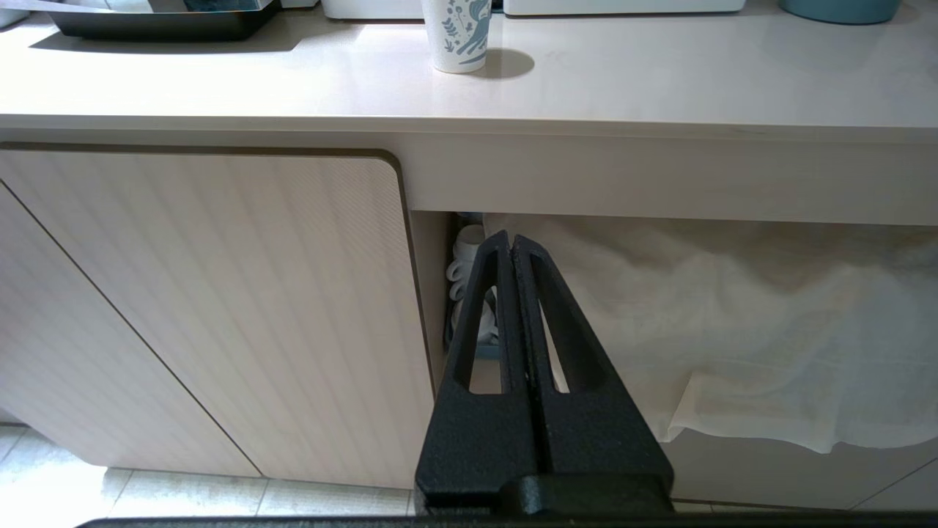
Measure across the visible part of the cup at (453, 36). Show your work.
True size ≈ 5.5 cm
Edge pixels: (428, 36), (487, 36)
Size in pixels = 487 − 428 = 59 px
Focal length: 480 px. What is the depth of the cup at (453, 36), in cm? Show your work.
Depth = focal length × true size / size in pixels = 480 × 5.5 / 59 = 44.7 cm
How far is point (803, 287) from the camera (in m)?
0.663
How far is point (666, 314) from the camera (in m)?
0.710
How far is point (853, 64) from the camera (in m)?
0.462
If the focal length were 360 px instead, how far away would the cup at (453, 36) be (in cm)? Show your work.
Depth = focal length × true size / size in pixels = 360 × 5.5 / 59 = 33.6 cm
